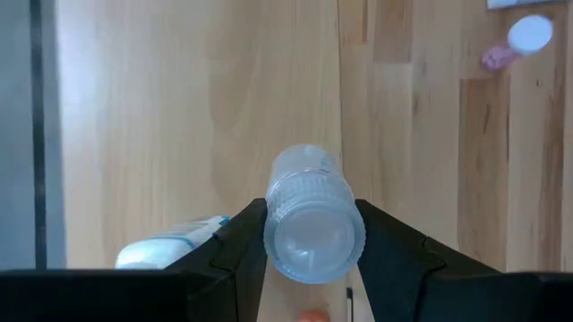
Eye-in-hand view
A person facing toward the camera: which side of the small pink bottle seen at column 530, row 34 is the labelled bottle seen at column 315, row 233 on for them, left or right?
right
If the labelled bottle seen at column 315, row 233 were picked up and set down right beside the small pink bottle seen at column 530, row 34, would it have moved mostly toward the camera or away from the camera?
away from the camera
In a depth map from this camera where larger values mean farther, would the labelled bottle seen at column 315, row 233 have a smaller value than the small pink bottle seen at column 530, row 34?
yes
A point one quarter of the way from the small pink bottle seen at column 530, row 34 toward the labelled bottle seen at column 315, row 233 lies on which side of the small pink bottle seen at column 530, row 34, left or right?
left
